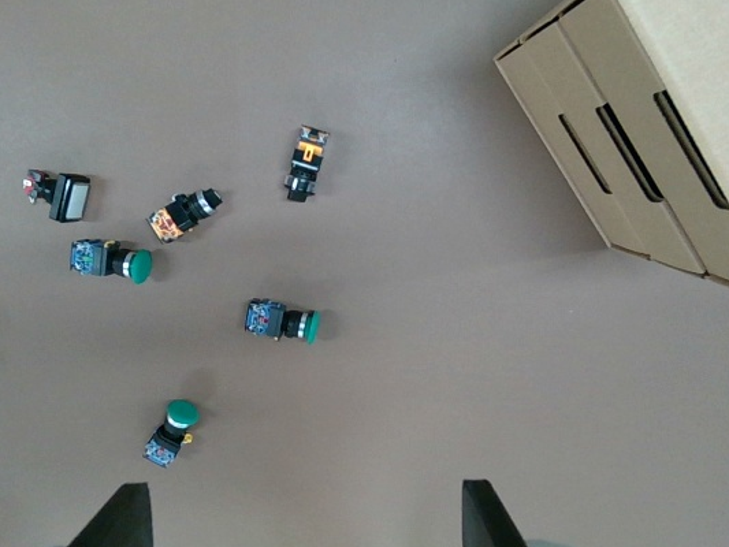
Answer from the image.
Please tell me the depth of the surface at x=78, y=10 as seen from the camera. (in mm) 533
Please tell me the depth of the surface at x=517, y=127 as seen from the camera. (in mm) 568
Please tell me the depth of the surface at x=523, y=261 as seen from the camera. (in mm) 598
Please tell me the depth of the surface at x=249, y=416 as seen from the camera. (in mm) 628
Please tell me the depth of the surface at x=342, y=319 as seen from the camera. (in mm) 606
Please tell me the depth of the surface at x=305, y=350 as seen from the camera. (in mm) 613
